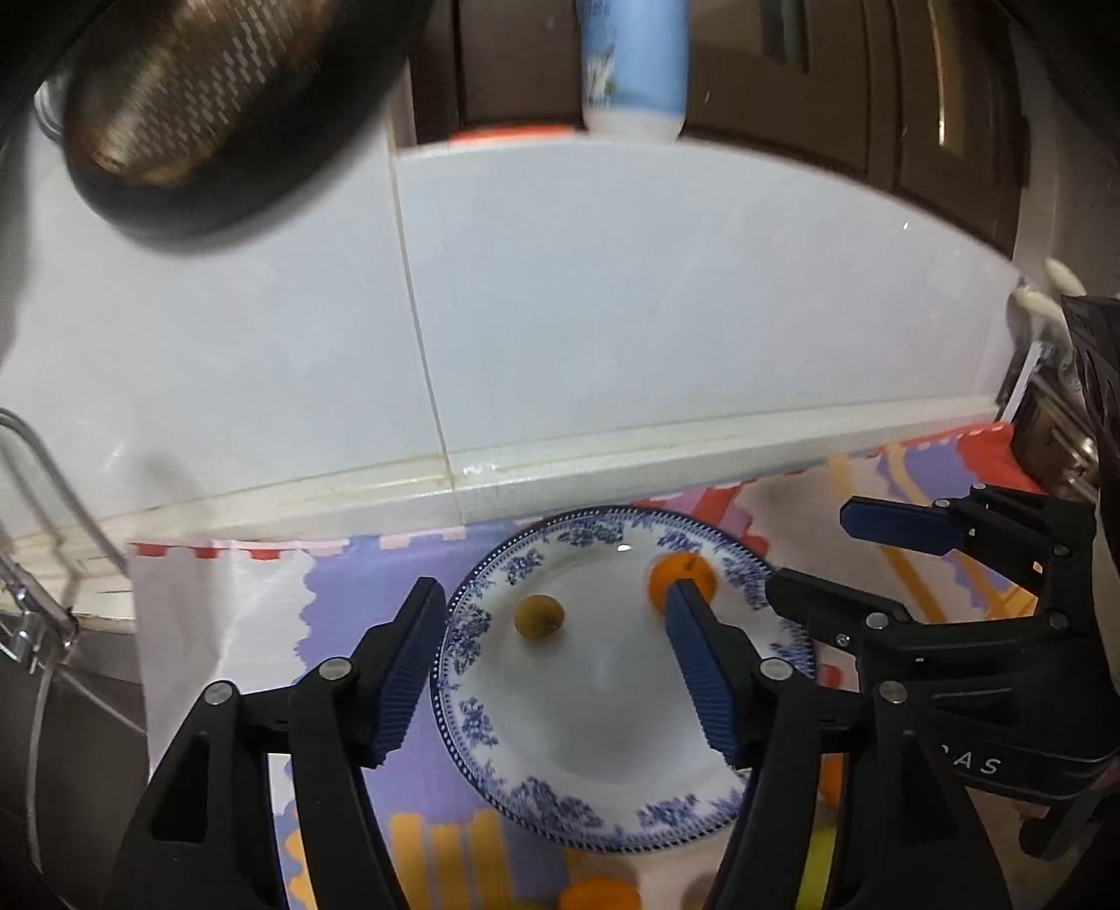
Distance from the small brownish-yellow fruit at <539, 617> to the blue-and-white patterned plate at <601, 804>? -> around 11 centimeters
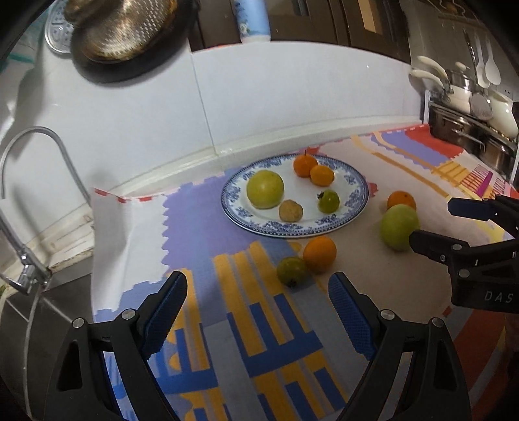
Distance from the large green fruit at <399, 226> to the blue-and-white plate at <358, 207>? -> around 7 centimeters
